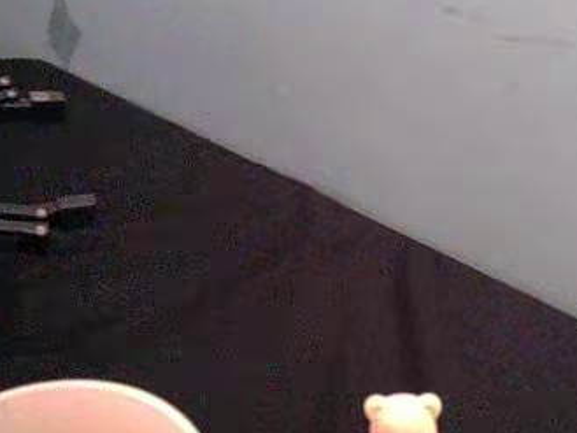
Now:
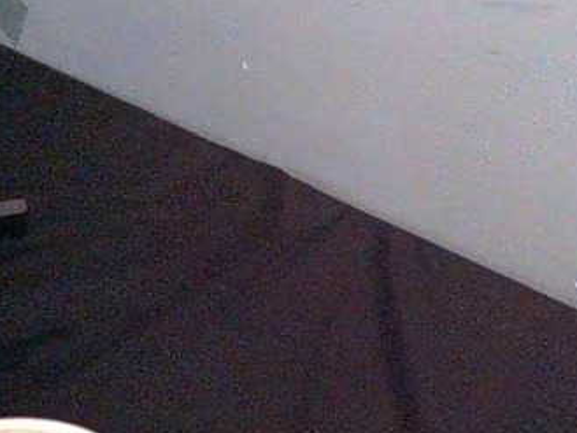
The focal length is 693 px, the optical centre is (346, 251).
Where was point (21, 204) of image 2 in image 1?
[91, 198]
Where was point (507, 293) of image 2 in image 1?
[517, 303]
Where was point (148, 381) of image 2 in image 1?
[187, 366]
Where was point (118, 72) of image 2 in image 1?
[162, 92]
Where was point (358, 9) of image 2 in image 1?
[388, 40]
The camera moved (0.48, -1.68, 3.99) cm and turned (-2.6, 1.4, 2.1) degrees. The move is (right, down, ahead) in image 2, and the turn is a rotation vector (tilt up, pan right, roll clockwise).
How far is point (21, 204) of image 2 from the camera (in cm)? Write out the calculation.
Same point in image 1: (91, 198)
Lens distortion: small
With the camera's turn undone = (91, 198) rotated by (2.6, -1.4, -2.1) degrees = (68, 175)
Parallax in x = 68 − 21 = 47 px
Pixels from centre = 68 − 346 = -278 px
Depth = (focal length × move right − pixels from centre × move ahead) / parallax = (693 × 0.48 − (-278) × 3.99) / 47 = (332.64 − (-1109.22)) / 47 = 1441.86 / 47 = 30.7 cm
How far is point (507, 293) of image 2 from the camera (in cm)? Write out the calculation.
Same point in image 1: (517, 303)
Lens distortion: small
With the camera's turn undone = (517, 303) rotated by (2.6, -1.4, -2.1) degrees = (500, 265)
Parallax in y = 265 − 293 = -28 px
Pixels from centre = 265 − 251 = 14 px
Depth = (focal length × move down − pixels from centre × move ahead) / parallax = (693 × (-1.68) − 14 × 3.99) / (-28) = (-1164.24 − 55.86) / (-28) = -1220.1 / (-28) = 43.6 cm
